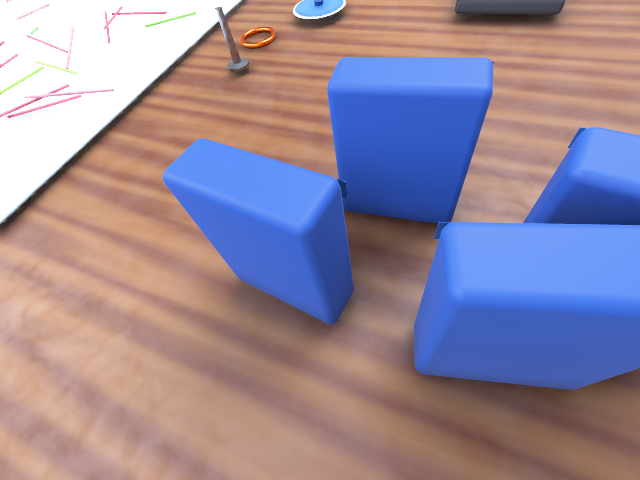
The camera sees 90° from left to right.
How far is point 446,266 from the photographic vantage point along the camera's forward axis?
16.4cm

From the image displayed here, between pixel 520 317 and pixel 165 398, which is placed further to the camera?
pixel 165 398

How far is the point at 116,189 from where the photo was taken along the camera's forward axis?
49.4 centimetres

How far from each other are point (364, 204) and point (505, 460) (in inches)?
10.44

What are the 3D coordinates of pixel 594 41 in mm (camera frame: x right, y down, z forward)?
(452, -327, 527)

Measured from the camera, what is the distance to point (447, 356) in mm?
226

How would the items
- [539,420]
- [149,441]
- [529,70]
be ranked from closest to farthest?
[539,420] < [149,441] < [529,70]

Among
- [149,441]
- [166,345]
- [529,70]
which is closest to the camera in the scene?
[149,441]

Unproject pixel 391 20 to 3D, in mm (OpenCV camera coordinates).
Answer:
(149, -459, 669)

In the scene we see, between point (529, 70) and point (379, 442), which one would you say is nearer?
point (379, 442)

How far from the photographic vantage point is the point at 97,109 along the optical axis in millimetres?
613

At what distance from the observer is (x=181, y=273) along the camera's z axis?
15.29 inches

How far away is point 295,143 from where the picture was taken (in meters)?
0.493

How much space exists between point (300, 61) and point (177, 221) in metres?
0.409

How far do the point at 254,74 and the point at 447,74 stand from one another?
19.01 inches

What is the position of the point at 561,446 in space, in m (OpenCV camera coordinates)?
(0.186, 0.159, 0.247)

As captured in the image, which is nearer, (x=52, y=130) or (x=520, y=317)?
(x=520, y=317)

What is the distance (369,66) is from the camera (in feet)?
0.888

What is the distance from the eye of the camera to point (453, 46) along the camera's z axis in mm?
580

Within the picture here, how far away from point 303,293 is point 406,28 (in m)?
0.623

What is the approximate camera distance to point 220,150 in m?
0.237

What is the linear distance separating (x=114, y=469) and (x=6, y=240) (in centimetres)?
38.7

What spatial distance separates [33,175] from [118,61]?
35.6 cm
